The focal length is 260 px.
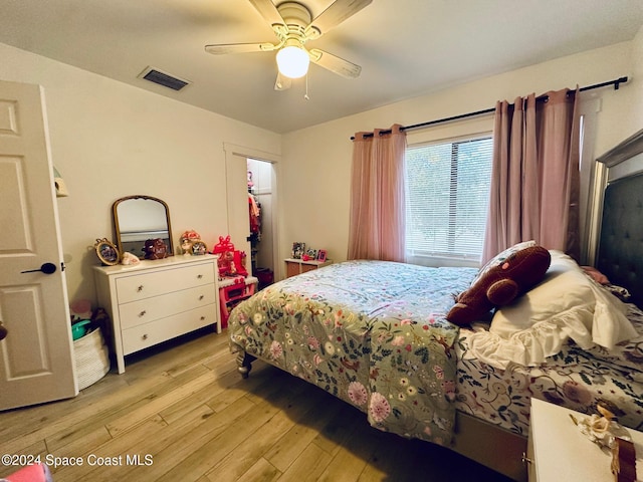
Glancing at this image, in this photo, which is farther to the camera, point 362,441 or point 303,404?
point 303,404

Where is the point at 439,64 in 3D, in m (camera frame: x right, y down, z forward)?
(1.00, -1.49, 2.15)

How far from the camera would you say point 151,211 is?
104 inches

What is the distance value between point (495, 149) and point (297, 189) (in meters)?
2.47

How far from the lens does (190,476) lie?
48.9 inches

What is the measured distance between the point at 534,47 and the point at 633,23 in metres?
0.50

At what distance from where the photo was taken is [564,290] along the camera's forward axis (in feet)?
3.32

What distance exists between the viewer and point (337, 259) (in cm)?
353

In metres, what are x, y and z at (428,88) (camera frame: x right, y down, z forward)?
(1.08, -1.53, 2.57)

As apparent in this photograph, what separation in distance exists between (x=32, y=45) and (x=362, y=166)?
288 cm

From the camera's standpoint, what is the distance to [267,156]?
3.73 metres

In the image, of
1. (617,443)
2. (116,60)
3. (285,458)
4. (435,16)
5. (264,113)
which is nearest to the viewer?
(617,443)

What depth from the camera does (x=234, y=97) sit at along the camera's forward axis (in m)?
2.69

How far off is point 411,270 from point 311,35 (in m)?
1.96

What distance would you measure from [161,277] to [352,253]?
2.03 meters

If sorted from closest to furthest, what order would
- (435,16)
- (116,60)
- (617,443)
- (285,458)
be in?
(617,443), (285,458), (435,16), (116,60)

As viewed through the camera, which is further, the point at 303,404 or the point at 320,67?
the point at 320,67

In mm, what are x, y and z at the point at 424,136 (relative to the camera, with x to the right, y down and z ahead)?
(1101, -1123, 2730)

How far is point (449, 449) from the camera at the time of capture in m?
1.27

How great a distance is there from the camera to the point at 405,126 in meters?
2.83

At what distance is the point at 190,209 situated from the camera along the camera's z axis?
116 inches

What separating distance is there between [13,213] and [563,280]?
299cm

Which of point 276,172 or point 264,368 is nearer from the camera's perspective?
point 264,368
